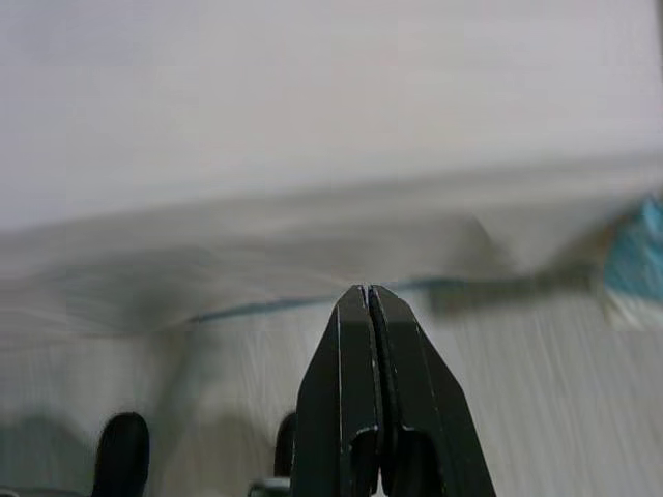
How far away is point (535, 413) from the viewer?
2.168 feet

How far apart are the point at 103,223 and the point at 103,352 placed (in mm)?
473

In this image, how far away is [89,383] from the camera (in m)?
0.631

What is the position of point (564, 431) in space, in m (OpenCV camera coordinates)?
(0.372, 0.299, 0.659)

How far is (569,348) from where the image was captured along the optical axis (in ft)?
2.308

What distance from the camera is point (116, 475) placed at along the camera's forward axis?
0.581m

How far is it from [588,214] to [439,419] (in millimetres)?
345

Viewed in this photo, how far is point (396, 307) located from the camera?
91mm

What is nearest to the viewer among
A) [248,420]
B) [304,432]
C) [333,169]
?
[304,432]

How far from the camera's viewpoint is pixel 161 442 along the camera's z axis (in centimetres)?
61.8

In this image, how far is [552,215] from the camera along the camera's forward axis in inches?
13.24

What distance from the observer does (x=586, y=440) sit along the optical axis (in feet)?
2.164

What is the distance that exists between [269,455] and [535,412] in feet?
1.384

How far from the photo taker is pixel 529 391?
670mm

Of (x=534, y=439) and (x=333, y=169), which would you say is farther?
(x=534, y=439)

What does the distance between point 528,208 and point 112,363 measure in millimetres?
624

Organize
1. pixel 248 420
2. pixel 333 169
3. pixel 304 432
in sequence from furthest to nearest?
1. pixel 248 420
2. pixel 333 169
3. pixel 304 432

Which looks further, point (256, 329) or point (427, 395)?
point (256, 329)

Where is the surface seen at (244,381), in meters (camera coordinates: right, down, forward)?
(-0.132, 0.213, 0.644)

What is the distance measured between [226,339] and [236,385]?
74 millimetres

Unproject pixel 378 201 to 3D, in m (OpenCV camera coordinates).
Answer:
(0.033, -0.029, 0.290)

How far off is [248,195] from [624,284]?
33.8 centimetres
